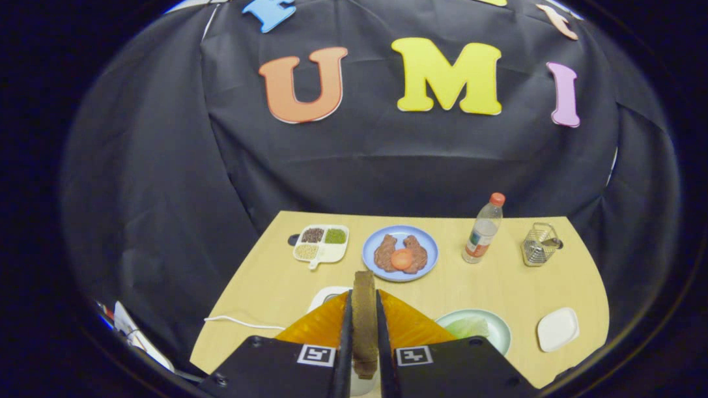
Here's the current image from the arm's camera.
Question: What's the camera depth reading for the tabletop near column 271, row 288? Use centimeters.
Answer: 45.9

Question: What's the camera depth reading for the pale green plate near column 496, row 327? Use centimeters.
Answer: 27.1

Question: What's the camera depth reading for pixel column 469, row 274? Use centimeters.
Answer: 44.3

